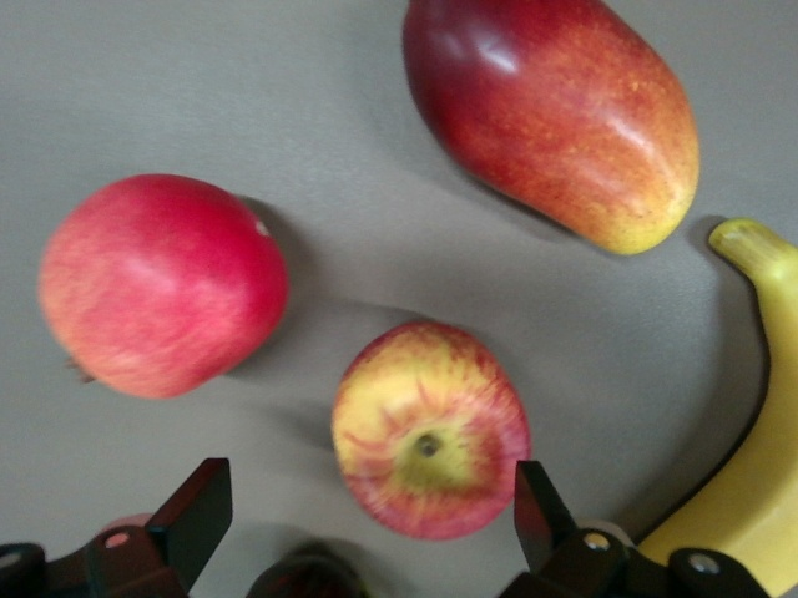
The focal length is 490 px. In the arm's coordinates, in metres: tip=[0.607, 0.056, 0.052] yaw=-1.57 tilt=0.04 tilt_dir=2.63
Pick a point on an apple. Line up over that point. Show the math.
Apple: at (429, 446)
Where the gripper would land: (372, 486)
Offset right in the picture: about 0.019 m
Offset up in the picture: about 0.015 m
Picture right, in the arm's axes = (cos(yaw), sin(yaw)) = (cos(-1.57), sin(-1.57)) = (0.001, -1.000)
Picture up, in the arm's axes = (-sin(yaw), cos(yaw)) = (1.000, 0.001)
Move = offset right * picture right + offset up * picture up = 0.019 * (0.001, -1.000) + 0.015 * (1.000, 0.001) = (0.015, -0.019) m
New position = tip + move = (0.607, 0.056) + (0.015, -0.019) = (0.622, 0.037) m
Distance to move = sqrt(0.015^2 + (-0.019)^2) = 0.024 m
Lined up already (within 0.02 m)? 0.024 >= 0.02, so no
